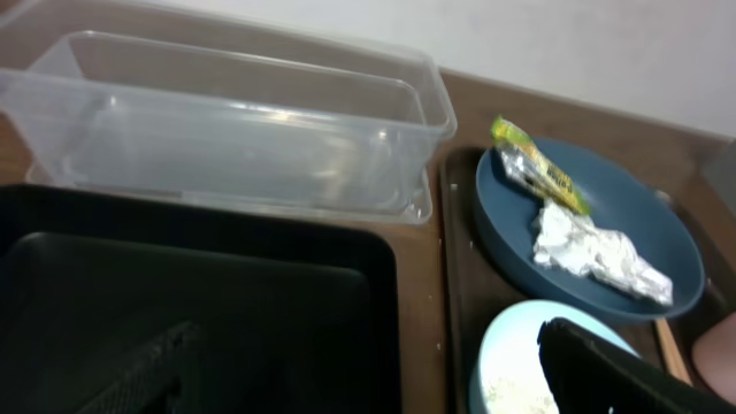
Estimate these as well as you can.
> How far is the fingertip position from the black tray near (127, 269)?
0.233 metres
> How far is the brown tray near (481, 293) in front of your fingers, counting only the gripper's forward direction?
0.172 metres
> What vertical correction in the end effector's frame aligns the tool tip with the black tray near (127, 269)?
down: 0.079 metres
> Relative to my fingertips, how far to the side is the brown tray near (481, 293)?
right: 0.090 metres
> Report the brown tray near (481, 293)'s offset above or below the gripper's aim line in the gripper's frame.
down: 0.125 metres
